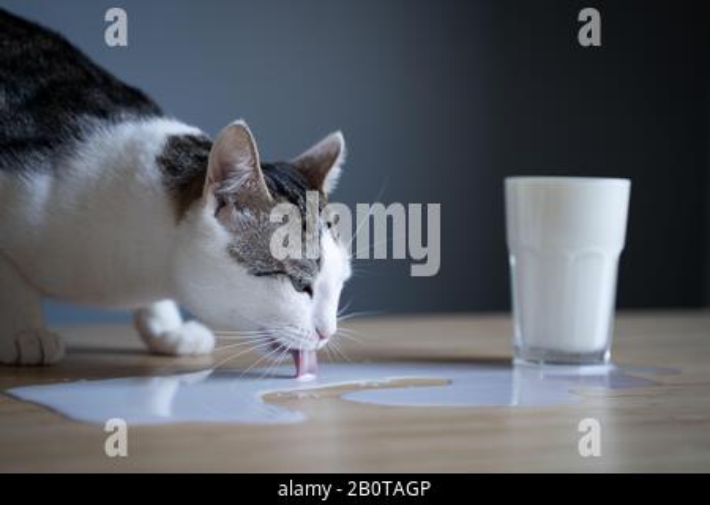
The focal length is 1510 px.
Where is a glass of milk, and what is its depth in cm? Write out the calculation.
Location: (564, 265)
Edges: (560, 362), (568, 177)
Apparent size = √((568 - 560)² + (362 - 177)²) = 185 px
Real size ≈ 12.3 cm
Depth = focal length × real size / apparent size = 1510 × 12.3 / 185 = 100.4 cm
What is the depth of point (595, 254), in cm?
100.6
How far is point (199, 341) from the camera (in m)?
1.064
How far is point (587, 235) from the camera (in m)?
0.997
